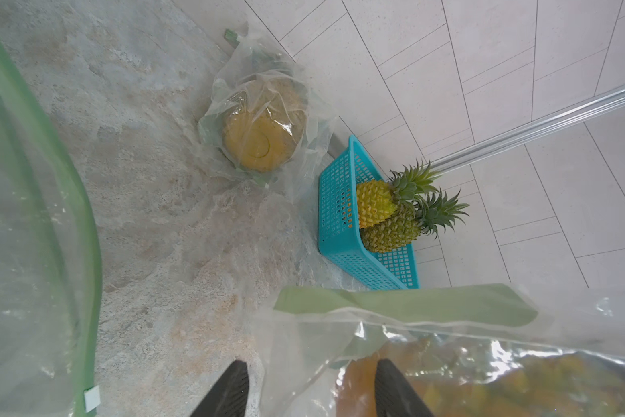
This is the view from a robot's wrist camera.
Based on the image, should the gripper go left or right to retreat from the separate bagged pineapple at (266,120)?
right
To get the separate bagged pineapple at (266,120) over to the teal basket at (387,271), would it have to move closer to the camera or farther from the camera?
farther
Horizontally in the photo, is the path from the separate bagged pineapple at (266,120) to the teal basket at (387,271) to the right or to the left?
right
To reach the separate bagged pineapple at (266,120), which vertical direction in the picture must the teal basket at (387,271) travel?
up
